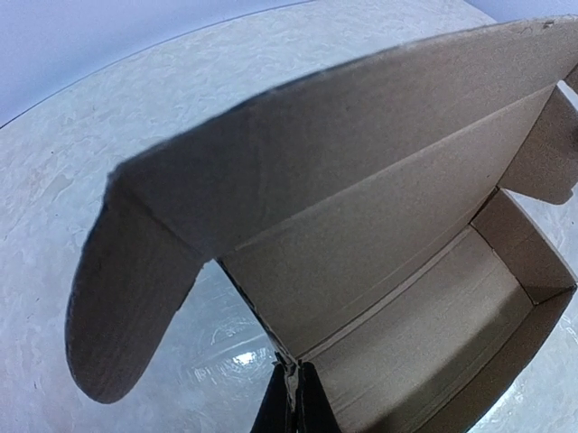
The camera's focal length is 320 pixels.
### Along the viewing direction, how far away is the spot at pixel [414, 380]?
17.7cm.

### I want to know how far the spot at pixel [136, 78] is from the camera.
34.2cm.

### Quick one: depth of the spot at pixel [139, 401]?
17.2cm.

